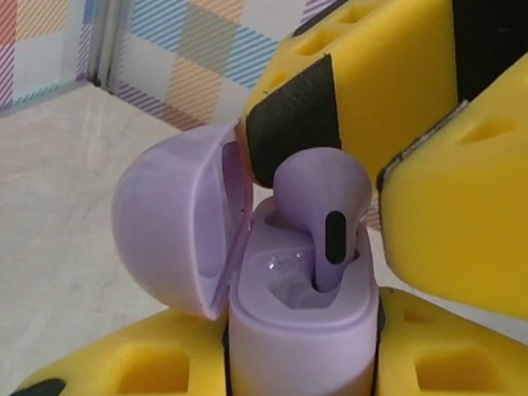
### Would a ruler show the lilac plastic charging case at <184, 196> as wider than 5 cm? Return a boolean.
false

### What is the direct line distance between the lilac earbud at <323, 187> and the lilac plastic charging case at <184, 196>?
2.0 cm

